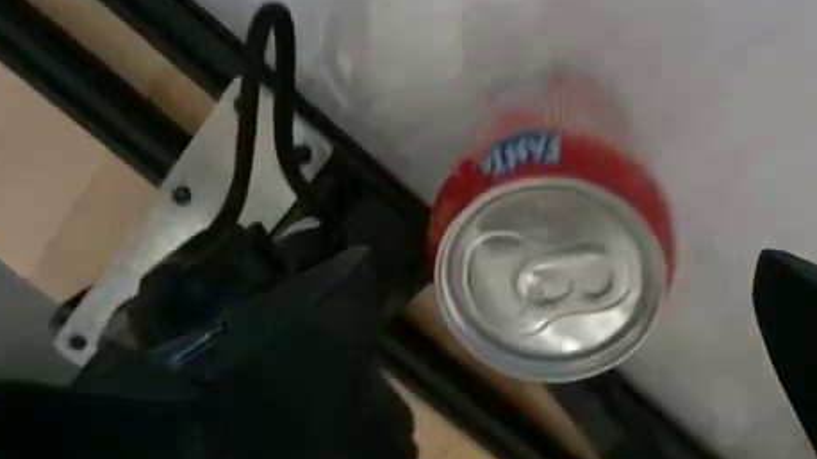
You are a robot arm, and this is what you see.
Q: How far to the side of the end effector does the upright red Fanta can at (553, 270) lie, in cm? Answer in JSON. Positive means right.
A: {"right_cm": 0.4}
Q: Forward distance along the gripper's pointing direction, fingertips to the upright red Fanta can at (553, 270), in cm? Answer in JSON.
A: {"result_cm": 3.0}
